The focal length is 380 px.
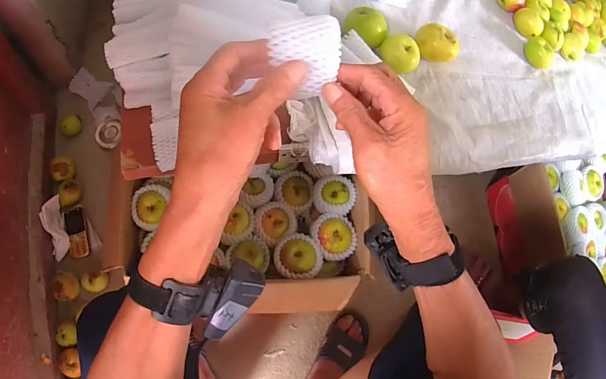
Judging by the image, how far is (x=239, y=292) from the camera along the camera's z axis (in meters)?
0.29

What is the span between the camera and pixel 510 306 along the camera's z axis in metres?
0.89

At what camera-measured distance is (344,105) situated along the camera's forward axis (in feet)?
1.02

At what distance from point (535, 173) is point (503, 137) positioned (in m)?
0.36

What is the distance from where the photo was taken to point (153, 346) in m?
0.26

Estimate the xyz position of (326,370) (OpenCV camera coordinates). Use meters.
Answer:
(0.057, 0.364, 0.718)

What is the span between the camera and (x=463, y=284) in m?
0.32

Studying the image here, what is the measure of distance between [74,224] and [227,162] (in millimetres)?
695

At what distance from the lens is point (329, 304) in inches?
25.33

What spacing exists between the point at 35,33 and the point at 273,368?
0.96 meters

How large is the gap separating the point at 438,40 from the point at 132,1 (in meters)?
0.46

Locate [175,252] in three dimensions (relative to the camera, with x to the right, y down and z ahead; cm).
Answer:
(-8.7, 4.3, 25.0)

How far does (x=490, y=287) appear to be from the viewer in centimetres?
87.0

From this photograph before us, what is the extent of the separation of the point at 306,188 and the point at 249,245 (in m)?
0.15

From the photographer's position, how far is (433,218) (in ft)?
0.99

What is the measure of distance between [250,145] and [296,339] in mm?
647

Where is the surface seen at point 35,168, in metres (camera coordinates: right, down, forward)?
(-0.633, -0.064, 0.753)

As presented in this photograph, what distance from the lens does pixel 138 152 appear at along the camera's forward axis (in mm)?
451
